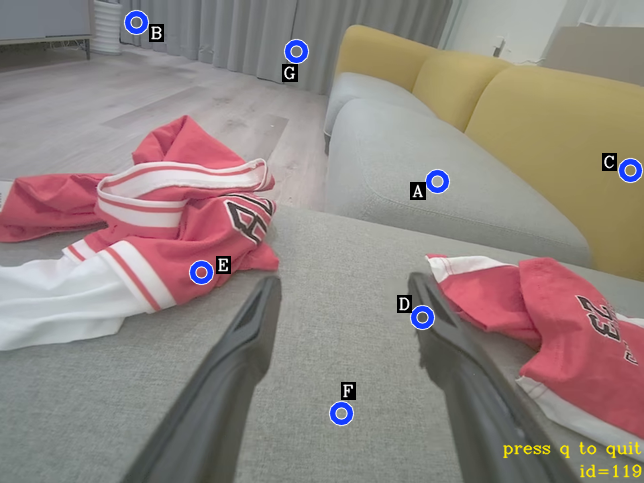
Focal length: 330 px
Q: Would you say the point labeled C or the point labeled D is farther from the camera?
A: the point labeled C
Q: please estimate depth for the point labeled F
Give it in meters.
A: 0.194 metres
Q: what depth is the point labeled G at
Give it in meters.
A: 3.419 metres
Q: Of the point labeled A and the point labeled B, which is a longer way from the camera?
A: the point labeled B
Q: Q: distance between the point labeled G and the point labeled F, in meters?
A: 3.829 metres
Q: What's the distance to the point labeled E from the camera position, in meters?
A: 0.233 metres
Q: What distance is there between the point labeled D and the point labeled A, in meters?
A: 0.671 metres
